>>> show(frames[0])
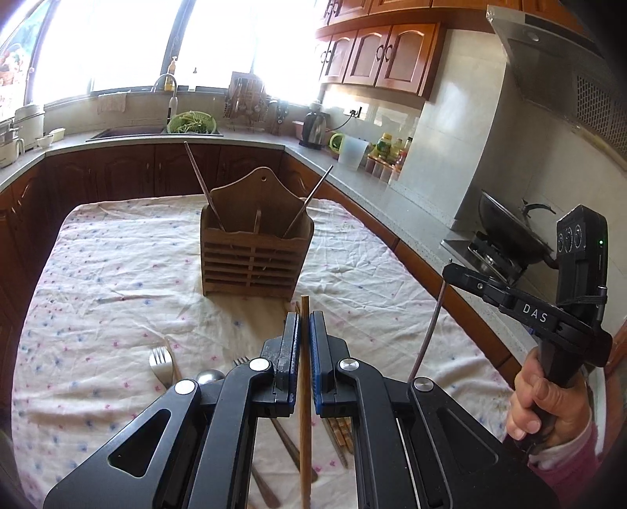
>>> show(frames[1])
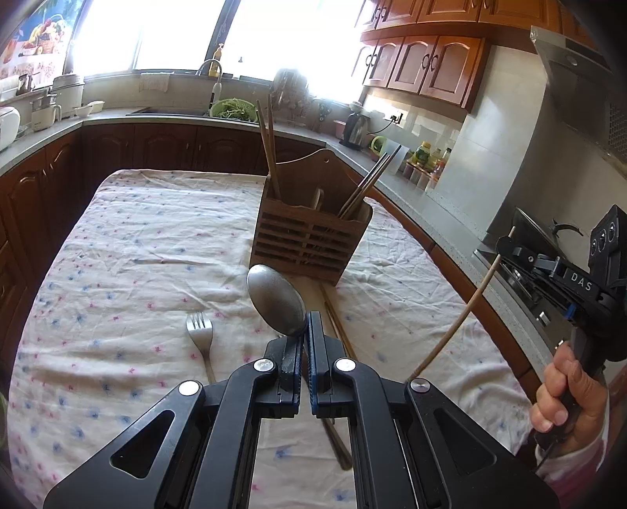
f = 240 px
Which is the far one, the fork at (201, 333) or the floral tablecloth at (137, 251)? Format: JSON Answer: {"estimate": "floral tablecloth"}
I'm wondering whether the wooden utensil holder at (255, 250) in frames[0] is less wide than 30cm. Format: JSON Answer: {"estimate": true}
